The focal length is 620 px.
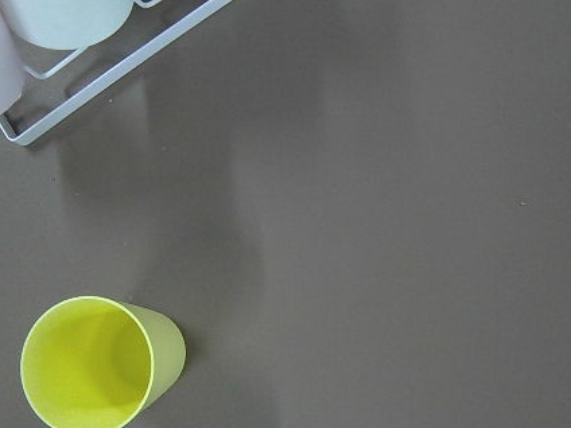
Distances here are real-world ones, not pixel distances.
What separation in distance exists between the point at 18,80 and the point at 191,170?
11.6 centimetres

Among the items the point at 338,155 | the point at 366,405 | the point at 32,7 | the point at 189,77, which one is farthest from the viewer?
the point at 189,77

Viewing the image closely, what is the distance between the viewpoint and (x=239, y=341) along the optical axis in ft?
1.350

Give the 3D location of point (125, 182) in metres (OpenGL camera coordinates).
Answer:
(-0.109, 0.021, -0.441)

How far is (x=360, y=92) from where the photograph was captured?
1.379 feet

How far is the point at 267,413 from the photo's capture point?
0.401m

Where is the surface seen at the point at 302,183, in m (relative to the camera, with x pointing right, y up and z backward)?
(0.011, 0.020, -0.419)

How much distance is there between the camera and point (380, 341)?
1.295ft

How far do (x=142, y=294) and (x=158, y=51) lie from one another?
0.169 meters

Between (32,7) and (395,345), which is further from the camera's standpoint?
(395,345)

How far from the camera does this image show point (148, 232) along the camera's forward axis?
1.420 ft

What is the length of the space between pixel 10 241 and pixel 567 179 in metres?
0.378

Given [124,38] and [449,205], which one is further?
[124,38]

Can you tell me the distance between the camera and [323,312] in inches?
15.91

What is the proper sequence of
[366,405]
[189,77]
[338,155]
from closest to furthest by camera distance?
[366,405] < [338,155] < [189,77]

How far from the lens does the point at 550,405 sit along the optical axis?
1.216 feet

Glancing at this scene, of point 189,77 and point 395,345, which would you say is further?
point 189,77

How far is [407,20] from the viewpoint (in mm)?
421

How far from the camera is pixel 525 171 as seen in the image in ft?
1.291

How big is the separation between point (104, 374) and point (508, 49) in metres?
0.338

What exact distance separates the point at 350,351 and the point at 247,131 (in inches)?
6.43

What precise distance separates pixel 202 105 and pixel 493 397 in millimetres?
272

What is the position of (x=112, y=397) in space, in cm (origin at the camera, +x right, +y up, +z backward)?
(-11.0, -11.7, -40.0)
